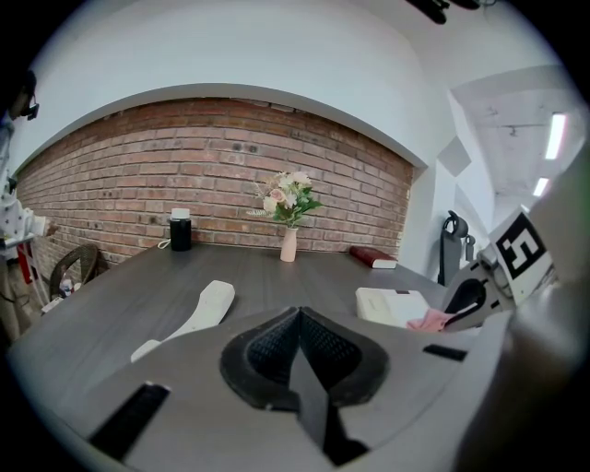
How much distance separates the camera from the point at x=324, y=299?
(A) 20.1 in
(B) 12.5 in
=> (B)
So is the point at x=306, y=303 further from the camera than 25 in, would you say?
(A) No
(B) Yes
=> (A)
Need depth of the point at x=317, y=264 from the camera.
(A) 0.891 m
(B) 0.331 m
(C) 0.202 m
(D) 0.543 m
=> (D)
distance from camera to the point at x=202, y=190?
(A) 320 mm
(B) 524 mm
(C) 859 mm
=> (B)
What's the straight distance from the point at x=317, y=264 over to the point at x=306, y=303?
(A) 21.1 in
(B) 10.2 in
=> (B)
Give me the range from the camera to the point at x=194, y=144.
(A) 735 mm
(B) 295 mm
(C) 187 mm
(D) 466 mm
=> (D)
